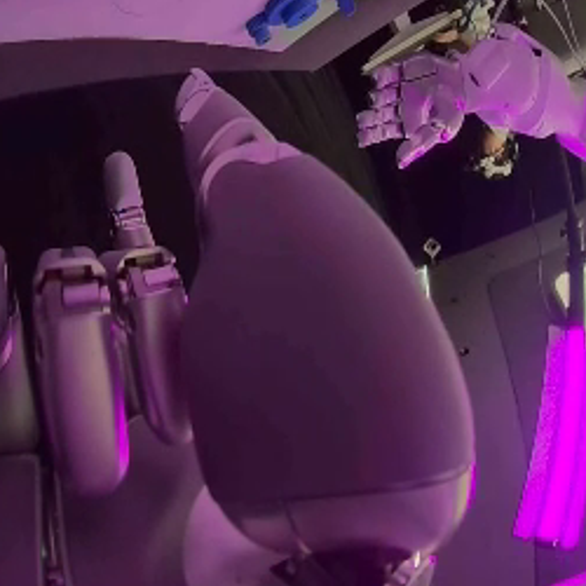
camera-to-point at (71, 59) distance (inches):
5.9
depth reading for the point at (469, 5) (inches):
44.8
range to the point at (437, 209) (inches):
113.2
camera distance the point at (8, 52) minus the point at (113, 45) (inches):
-2.7
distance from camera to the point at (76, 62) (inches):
6.1
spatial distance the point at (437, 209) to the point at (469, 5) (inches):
72.9
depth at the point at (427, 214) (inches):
114.5
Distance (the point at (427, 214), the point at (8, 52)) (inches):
125.8
